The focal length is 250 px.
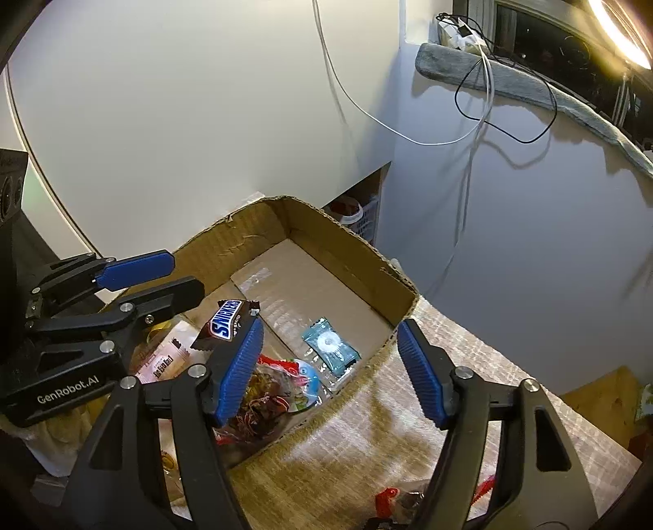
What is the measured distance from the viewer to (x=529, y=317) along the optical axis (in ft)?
1.688

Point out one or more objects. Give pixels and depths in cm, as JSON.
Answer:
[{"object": "open cardboard box", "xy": [351, 241], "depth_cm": 19.2}, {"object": "red-printed bag", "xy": [278, 391], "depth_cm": 13.5}, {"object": "teal wrapped candy", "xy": [331, 345], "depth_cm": 18.6}, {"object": "checked cloth", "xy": [388, 416], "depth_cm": 15.9}]

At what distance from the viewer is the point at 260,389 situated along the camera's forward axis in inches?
5.13

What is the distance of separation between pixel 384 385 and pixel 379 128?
0.501 metres

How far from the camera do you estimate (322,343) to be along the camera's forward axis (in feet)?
0.615

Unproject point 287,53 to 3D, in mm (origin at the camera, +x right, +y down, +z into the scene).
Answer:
(-53, -268, 248)

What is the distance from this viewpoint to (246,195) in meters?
0.347

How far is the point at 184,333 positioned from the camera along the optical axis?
0.164 metres

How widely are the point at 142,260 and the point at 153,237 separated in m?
0.165

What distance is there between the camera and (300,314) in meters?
0.214

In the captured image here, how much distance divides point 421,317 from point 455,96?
43.9 centimetres

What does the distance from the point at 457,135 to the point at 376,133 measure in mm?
179

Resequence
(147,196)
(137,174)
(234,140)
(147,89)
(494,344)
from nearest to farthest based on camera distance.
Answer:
1. (147,89)
2. (137,174)
3. (147,196)
4. (234,140)
5. (494,344)

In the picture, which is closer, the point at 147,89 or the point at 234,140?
the point at 147,89

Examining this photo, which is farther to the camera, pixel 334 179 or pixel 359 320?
pixel 334 179

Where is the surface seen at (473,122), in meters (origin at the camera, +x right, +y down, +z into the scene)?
(0.291, -0.269, 0.388)

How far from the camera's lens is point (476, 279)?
61.0 cm

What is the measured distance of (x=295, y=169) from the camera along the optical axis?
39.1cm
